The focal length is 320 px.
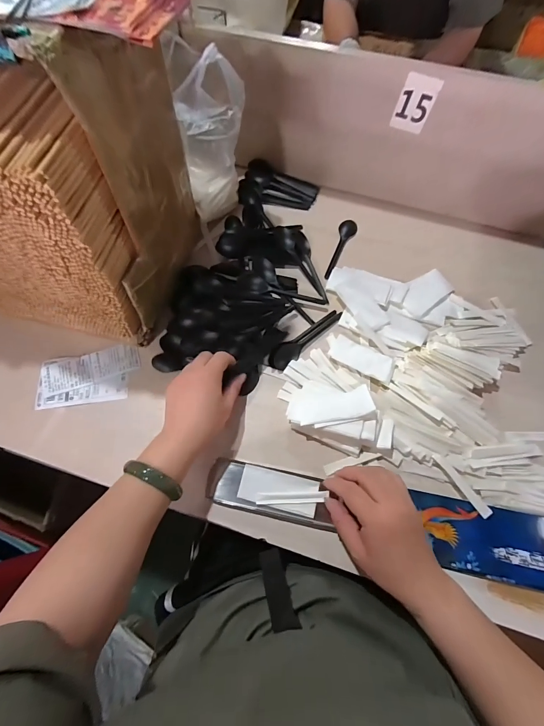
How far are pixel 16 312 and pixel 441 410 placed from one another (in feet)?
2.053

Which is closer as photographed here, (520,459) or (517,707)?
(517,707)

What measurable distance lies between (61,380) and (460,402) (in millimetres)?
564

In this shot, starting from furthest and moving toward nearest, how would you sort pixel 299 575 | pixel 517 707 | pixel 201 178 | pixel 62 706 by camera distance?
pixel 201 178 → pixel 299 575 → pixel 517 707 → pixel 62 706

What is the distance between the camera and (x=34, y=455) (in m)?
0.431

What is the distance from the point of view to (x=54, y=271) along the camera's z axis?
14.13 inches

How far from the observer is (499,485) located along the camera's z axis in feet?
1.302

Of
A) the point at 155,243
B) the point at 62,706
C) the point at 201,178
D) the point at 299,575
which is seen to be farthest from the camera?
the point at 201,178

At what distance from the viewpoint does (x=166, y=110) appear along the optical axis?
0.388m

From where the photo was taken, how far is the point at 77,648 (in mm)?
248

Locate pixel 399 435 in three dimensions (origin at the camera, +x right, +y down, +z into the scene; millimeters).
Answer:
(172, 97, 430)

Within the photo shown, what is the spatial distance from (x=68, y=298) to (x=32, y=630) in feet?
1.089

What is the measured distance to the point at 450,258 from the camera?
562mm

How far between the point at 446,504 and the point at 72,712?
0.405 meters

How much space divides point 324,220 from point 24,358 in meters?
0.553

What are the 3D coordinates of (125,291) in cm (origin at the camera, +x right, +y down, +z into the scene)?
(-17.9, -8.7, 39.1)

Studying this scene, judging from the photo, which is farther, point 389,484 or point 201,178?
point 201,178

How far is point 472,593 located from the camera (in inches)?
14.43

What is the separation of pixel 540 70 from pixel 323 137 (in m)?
0.636

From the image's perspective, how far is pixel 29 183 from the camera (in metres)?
0.270

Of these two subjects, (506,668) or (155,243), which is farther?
(155,243)

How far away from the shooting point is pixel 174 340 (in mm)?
474

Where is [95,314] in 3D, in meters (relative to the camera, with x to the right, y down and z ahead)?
(-0.228, -0.062, 0.414)
